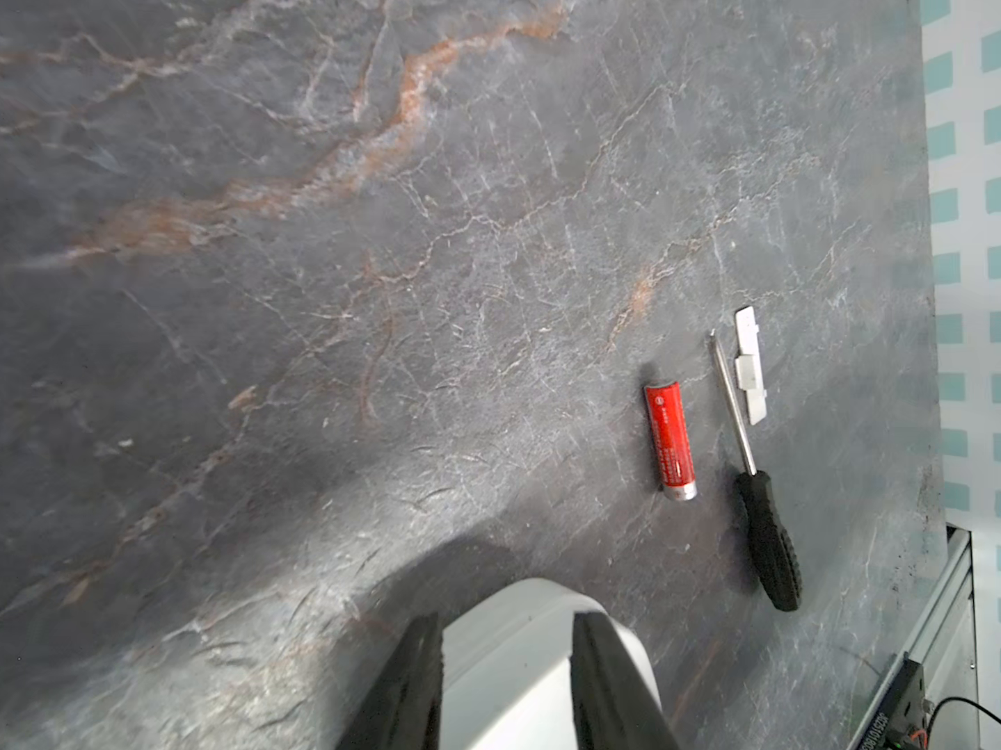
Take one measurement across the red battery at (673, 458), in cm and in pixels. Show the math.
True size ≈ 4.8 cm
Edges: (661, 384), (681, 500)
Apparent size = √((681 - 661)² + (500 - 384)²) = 118 px
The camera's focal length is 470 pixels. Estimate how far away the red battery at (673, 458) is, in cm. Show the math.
Depth = focal length × true size / apparent size = 470 × 4.8 / 118 = 19.1 cm
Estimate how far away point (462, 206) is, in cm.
14.7
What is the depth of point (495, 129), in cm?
15.4
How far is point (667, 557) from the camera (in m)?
0.210
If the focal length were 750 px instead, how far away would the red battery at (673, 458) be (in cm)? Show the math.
Depth = focal length × true size / apparent size = 750 × 4.8 / 118 = 30.5 cm
